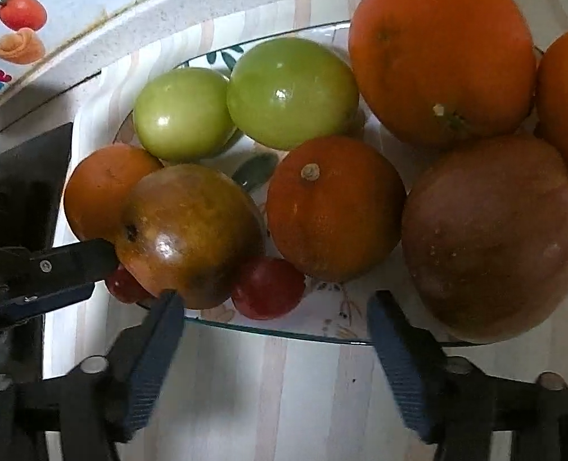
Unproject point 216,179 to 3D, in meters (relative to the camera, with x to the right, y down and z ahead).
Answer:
(-0.027, -0.021, 0.138)

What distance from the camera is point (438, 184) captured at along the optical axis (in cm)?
9.5

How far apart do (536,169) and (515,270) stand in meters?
0.029

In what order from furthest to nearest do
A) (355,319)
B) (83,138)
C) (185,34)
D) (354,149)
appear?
(83,138) → (185,34) → (355,319) → (354,149)

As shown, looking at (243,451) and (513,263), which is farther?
(243,451)

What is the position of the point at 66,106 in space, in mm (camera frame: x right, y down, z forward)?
(-244, -135, 314)

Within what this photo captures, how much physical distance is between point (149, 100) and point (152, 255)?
0.088m

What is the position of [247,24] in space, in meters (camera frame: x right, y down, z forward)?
(-0.027, -0.151, 0.222)

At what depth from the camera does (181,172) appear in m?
0.135

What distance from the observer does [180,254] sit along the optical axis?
12.3cm

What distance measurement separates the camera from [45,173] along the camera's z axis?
29.0 centimetres

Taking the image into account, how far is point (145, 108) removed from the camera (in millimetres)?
162

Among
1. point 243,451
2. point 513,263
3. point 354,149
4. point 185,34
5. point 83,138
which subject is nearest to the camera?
point 513,263

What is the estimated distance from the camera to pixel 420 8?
89 millimetres

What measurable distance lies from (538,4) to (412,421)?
23.8 centimetres

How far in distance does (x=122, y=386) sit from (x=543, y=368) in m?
0.163

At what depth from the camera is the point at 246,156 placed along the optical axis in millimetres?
189

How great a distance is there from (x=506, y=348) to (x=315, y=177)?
11.5 centimetres

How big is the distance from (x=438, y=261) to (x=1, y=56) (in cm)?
45.2

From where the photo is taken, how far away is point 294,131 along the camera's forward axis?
0.461 ft

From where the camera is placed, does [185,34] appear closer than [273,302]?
No

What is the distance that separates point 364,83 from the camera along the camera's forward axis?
118 millimetres

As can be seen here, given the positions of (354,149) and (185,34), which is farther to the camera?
(185,34)
